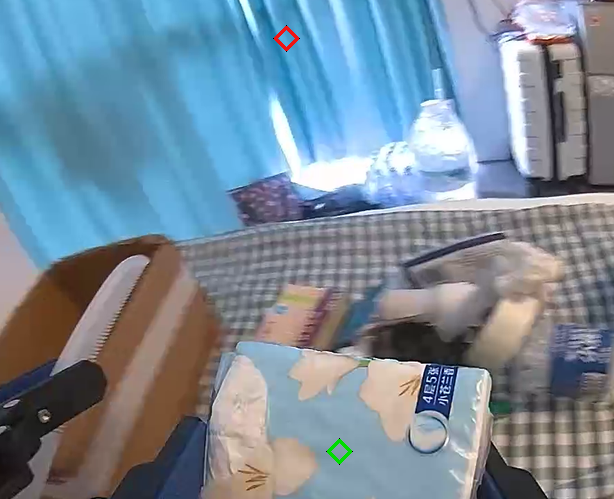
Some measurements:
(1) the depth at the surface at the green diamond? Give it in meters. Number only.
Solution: 0.09
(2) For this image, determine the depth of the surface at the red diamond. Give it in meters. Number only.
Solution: 2.09
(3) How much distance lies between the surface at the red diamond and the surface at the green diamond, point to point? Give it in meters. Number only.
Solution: 2.32
